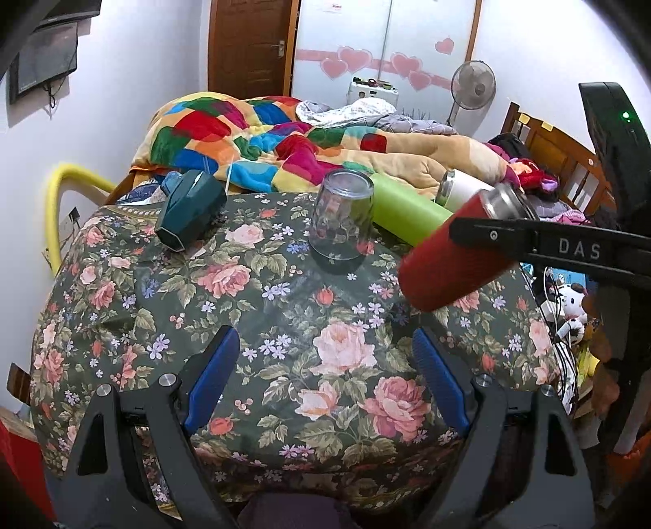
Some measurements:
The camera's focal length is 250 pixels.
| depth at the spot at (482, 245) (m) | 0.131 |
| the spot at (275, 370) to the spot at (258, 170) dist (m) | 0.502 |
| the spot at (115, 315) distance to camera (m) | 0.244 |
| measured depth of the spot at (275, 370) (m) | 0.199 |
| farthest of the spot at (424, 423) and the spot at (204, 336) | spot at (204, 336) |
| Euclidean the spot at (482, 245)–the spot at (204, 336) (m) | 0.239 |
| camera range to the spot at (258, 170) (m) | 0.568 |
